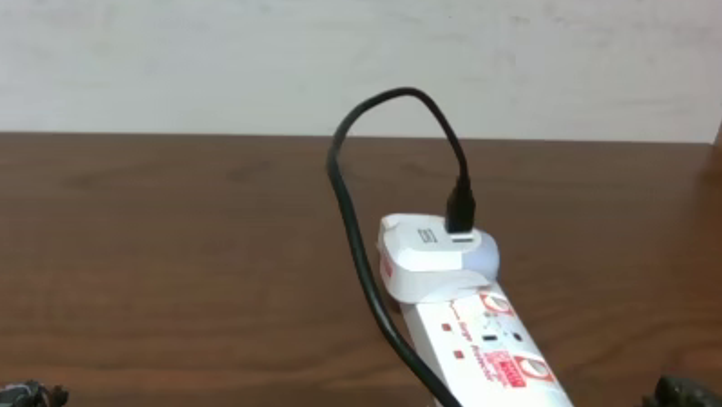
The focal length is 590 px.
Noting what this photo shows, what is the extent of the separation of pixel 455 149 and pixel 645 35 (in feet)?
0.800

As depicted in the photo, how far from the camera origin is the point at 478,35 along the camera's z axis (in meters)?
0.611

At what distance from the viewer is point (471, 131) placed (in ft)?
2.180

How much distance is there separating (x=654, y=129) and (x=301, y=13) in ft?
1.426

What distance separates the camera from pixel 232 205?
1.611 feet

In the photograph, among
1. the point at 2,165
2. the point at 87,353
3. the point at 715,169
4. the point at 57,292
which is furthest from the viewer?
the point at 715,169

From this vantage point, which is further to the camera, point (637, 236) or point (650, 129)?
point (650, 129)

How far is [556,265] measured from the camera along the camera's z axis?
45.9cm

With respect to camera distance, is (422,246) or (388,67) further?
(388,67)

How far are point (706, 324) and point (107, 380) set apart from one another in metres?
0.391

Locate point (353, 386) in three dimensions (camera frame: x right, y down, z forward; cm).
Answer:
(-0.4, 10.3, 32.7)

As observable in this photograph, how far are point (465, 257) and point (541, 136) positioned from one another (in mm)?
374

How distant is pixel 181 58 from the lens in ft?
1.869

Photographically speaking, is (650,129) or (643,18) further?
(650,129)

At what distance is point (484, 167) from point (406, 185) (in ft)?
0.334

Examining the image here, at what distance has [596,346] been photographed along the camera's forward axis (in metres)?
0.380

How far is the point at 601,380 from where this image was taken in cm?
35.2

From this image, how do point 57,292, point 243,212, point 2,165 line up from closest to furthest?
1. point 57,292
2. point 243,212
3. point 2,165

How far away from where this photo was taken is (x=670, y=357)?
0.376m

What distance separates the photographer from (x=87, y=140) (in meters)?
0.579

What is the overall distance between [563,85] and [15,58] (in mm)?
559

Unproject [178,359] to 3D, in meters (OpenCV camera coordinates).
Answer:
(-0.106, 0.090, 0.332)

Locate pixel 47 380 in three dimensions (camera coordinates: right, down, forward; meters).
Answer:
(-0.171, 0.097, 0.308)
